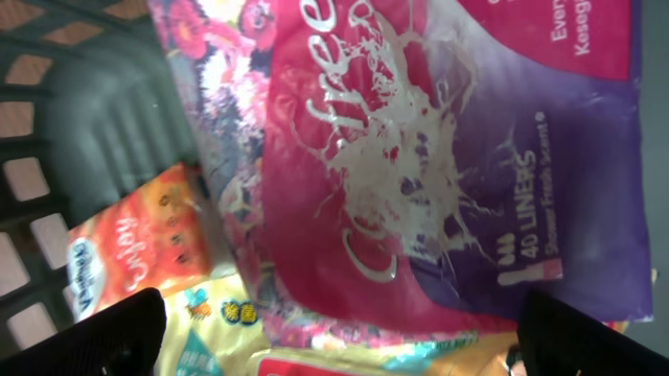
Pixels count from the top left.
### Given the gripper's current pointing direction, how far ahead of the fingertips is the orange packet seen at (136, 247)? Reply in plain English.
0.054m ahead.

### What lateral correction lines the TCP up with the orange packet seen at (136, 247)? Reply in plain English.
Just about 0.089m left.

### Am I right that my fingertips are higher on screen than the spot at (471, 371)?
Yes.

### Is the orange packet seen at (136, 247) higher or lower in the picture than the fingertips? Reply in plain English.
The orange packet seen at (136, 247) is higher in the picture.

